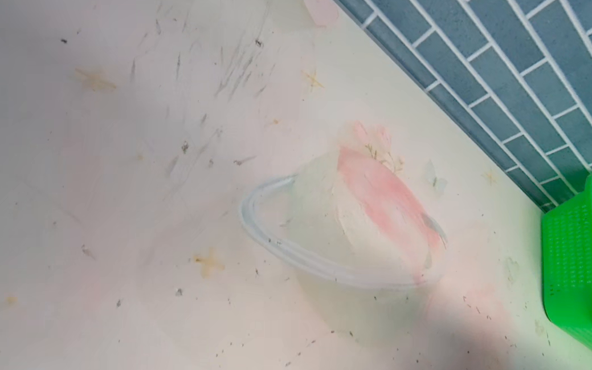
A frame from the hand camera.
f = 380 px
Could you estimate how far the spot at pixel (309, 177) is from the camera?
378 millimeters
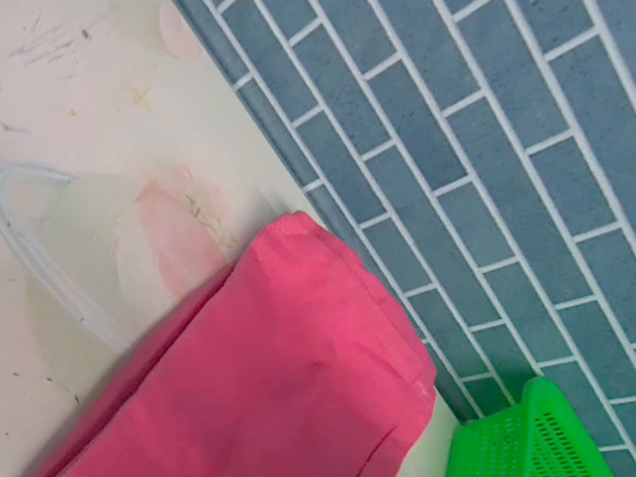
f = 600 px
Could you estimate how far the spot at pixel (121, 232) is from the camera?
419 millimeters
